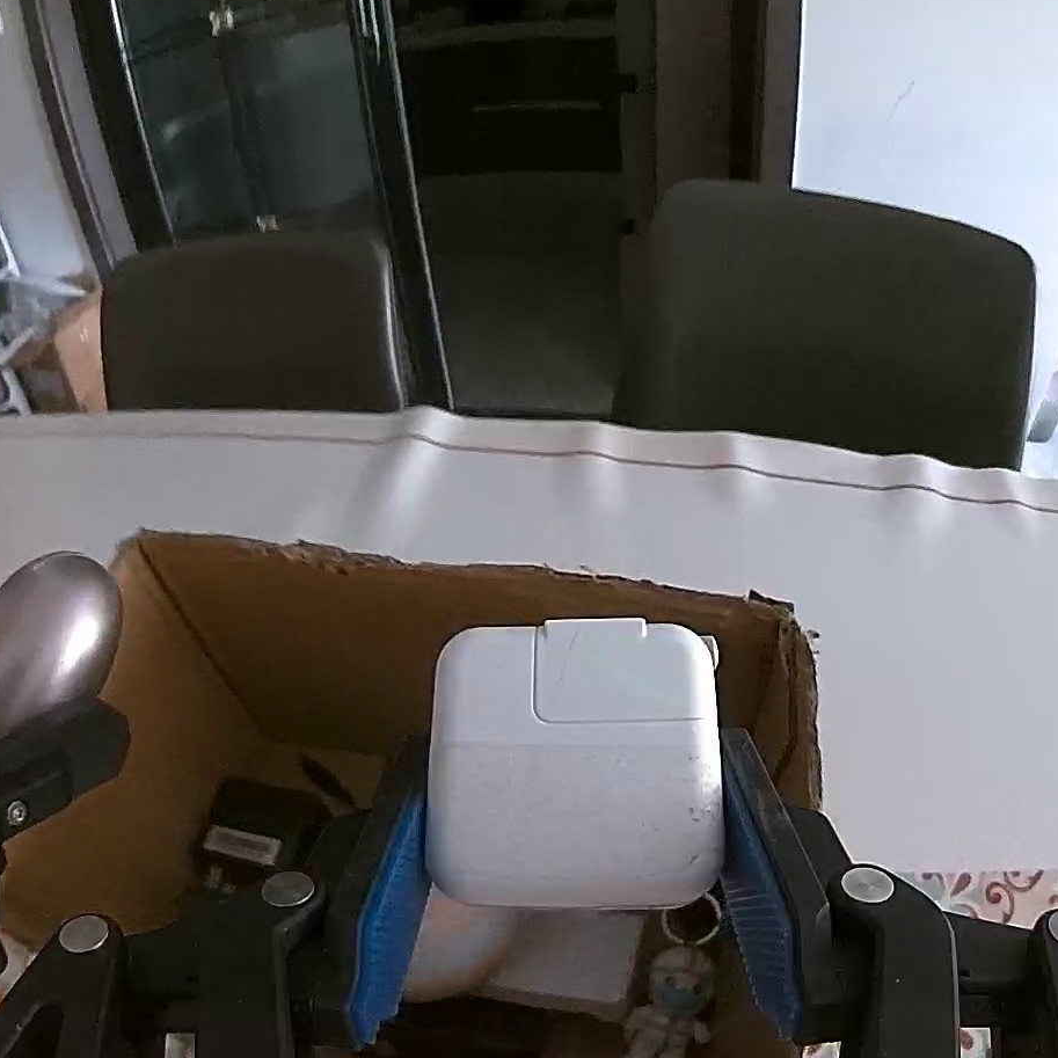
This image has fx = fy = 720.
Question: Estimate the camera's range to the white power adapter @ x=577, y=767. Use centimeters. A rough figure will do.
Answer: 10 centimeters

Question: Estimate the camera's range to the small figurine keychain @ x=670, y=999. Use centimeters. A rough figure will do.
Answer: 22 centimeters

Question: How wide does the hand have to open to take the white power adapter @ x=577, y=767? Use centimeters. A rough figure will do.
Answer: 4 centimeters

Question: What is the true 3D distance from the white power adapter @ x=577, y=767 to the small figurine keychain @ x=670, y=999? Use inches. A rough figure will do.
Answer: 7 inches

